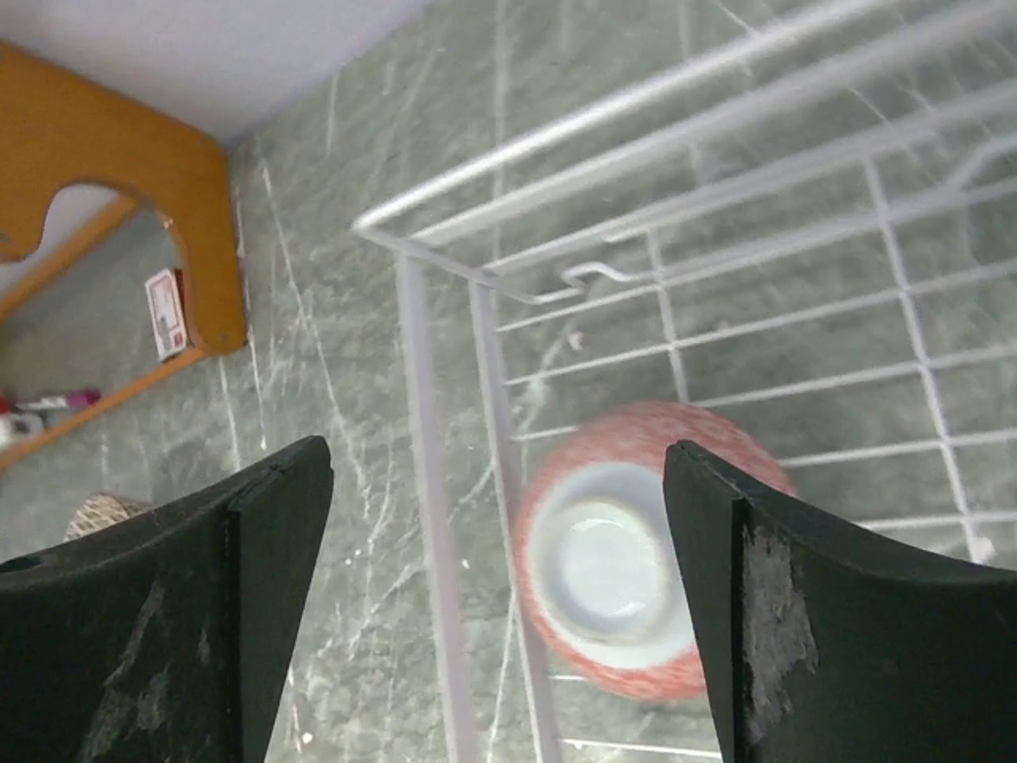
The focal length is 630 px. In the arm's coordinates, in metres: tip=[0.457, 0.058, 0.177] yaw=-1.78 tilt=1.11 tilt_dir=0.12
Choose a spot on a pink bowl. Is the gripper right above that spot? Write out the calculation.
Pink bowl: at (633, 436)
Going straight down, the gripper lands at: (636, 450)
Gap right in the image ≈ -0.003 m
Gap up in the image ≈ 0.004 m
Image right, in the arm's axes = (cos(yaw), sin(yaw)) = (cos(-1.78), sin(-1.78)) = (-0.208, -0.978)
Image up, in the arm's axes = (-sin(yaw), cos(yaw)) = (0.978, -0.208)
Move = gap right · image right + gap up · image up = -0.003 · (-0.208, -0.978) + 0.004 · (0.978, -0.208) = (0.005, 0.002) m
Goal = tip + move = (0.457, 0.058) + (0.005, 0.002) = (0.462, 0.060) m
Distance to move = √(0.005² + 0.002²) = 0.005 m
Lined up (within 0.02 m)? 0.005 < 0.02, so yes
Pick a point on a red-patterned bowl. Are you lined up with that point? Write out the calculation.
Red-patterned bowl: at (601, 595)
Going straight down, the gripper lands at: (636, 450)
Gap right in the image ≈ -0.008 m
Gap up in the image ≈ -0.048 m
Image right, in the arm's axes = (cos(yaw), sin(yaw)) = (cos(-1.78), sin(-1.78)) = (-0.208, -0.978)
Image up, in the arm's axes = (-sin(yaw), cos(yaw)) = (0.978, -0.208)
Move = gap right · image right + gap up · image up = -0.008 · (-0.208, -0.978) + (-0.048) · (0.978, -0.208) = (-0.045, 0.018) m
Goal = tip + move = (0.457, 0.058) + (-0.045, 0.018) = (0.412, 0.076) m
Distance to move = √((-0.045)² + 0.018²) = 0.048 m
Lined up (within 0.02 m)? 0.048 ≥ 0.02, so no
